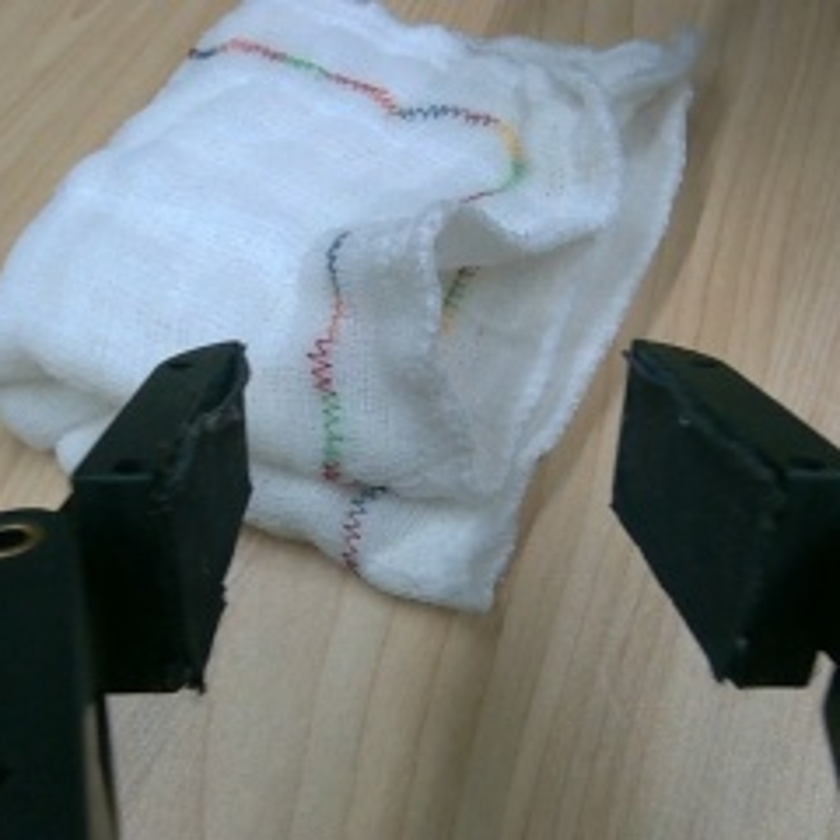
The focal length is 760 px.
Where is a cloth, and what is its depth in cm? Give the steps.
Pixel: (376, 197)
Edges: (120, 132), (600, 354)
Apparent size = sqrt((600 - 120)^2 + (354 - 132)^2) = 529 px
Real size: about 12.3 cm
Distance from the camera = focal length * real size / apparent size = 760 * 12.3 / 529 = 17.7 cm
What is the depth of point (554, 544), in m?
0.155
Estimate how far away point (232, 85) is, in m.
0.182
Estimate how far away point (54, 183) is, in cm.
22.6
